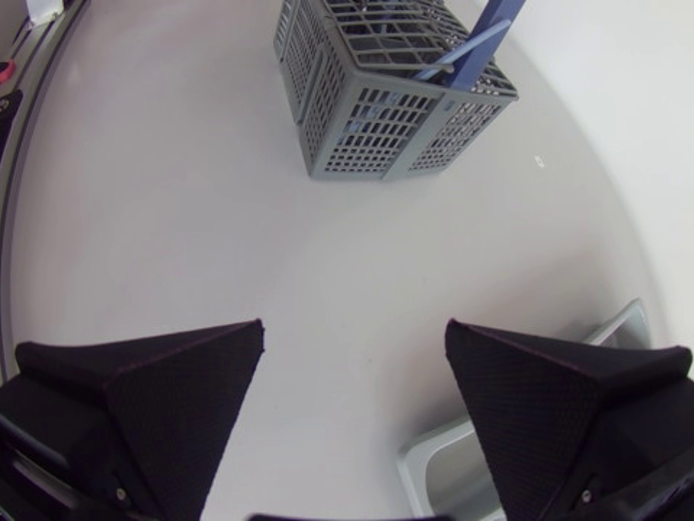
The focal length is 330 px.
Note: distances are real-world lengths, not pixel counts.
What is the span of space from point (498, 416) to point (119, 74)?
401mm

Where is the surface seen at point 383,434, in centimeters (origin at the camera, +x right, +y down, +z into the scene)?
(2.5, 12.5, 21.1)

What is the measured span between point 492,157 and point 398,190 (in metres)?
0.160

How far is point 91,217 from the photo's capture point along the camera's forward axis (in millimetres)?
195

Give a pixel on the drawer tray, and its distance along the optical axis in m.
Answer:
[451, 462], 0.215 m

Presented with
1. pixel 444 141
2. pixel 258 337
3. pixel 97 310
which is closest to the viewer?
pixel 258 337

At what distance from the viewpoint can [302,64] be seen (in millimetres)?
244

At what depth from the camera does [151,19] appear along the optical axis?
28.0 centimetres

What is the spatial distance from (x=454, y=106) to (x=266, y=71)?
0.677 feet

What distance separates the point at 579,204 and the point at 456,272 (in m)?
0.297

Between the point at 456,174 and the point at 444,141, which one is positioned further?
the point at 456,174

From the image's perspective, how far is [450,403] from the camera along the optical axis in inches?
9.23

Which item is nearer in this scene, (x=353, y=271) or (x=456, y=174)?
(x=353, y=271)

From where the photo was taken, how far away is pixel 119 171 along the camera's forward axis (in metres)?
0.214

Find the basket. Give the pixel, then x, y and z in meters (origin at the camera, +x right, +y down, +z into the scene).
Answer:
(386, 100), at (0.025, -0.101, 0.190)

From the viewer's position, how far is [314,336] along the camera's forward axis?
0.731 feet

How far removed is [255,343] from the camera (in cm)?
10.2

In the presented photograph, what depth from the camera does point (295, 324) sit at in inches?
8.73

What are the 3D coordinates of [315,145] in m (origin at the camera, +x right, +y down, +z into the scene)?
(-0.024, -0.088, 0.241)
